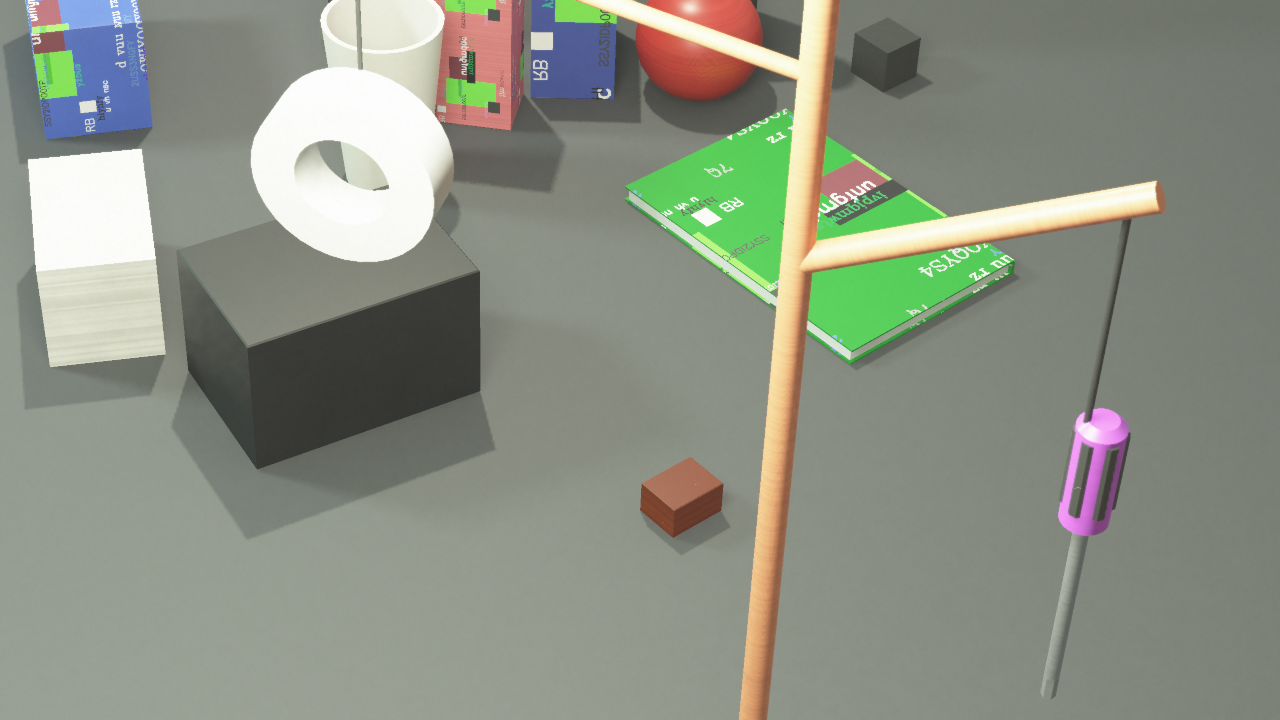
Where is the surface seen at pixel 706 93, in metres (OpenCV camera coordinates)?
(0.038, -0.154, 1.503)

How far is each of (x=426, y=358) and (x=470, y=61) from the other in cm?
24.9

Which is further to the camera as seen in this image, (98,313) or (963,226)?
(98,313)

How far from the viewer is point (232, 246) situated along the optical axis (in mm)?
1279

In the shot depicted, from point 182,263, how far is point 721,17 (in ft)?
1.227

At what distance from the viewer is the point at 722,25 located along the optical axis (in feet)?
4.867

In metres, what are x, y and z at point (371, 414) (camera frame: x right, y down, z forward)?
(-0.133, 0.027, 1.291)

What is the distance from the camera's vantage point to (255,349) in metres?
1.225

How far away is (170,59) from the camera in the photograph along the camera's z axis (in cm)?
154.2

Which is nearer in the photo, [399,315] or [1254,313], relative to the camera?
[399,315]

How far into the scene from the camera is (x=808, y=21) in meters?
0.742

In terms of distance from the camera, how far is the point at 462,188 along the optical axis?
57.28 inches

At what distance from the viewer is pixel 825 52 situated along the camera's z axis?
2.450 ft

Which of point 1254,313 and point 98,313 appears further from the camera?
point 1254,313

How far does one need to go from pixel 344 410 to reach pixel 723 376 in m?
0.199

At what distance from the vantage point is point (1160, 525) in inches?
49.86

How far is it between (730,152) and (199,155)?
301 millimetres
